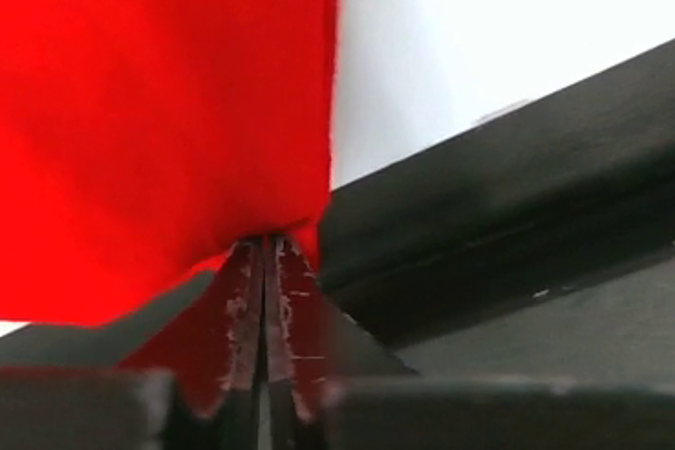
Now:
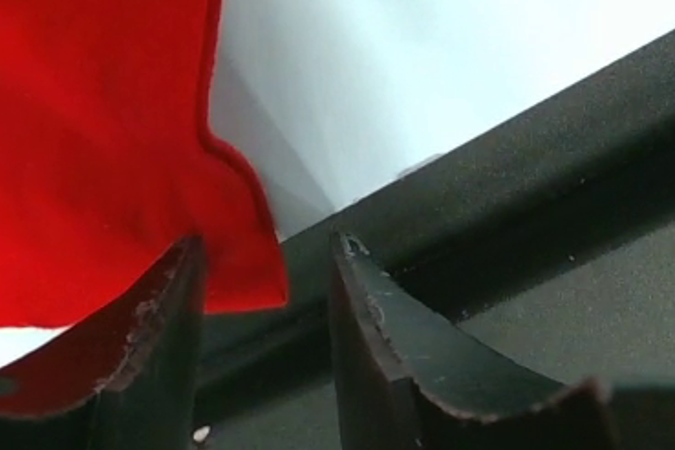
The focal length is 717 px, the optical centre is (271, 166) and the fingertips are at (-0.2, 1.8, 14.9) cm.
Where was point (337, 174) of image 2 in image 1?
[411, 111]
